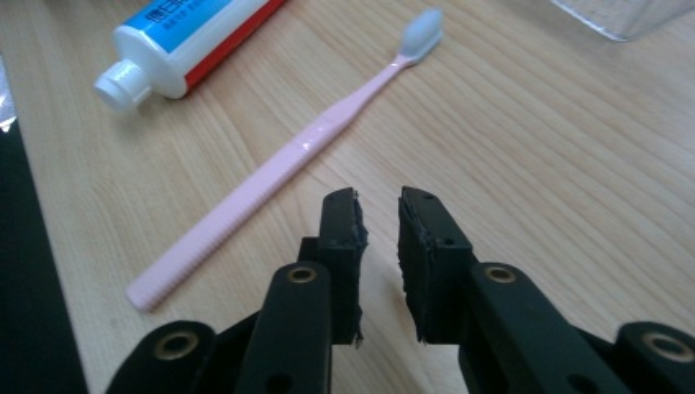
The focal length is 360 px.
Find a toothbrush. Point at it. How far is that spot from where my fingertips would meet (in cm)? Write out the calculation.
Where the fingertips would meet: at (374, 224), depth ≈ 11.2 cm
Toothbrush: at (158, 281), depth ≈ 13.1 cm
Ahead = object depth - fingertip depth = 13.1 - 11.2 = 1.9 cm
Right of the fingertips ≈ -7.9 cm
Down from the fingertips ≈ 2.3 cm
Straight-line distance = √(ahead² + right² + down²) = √(1.9² + (-7.9)² + 2.3²) = 8.4 cm
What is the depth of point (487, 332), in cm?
6.2
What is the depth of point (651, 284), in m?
0.121
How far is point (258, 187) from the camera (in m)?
0.144
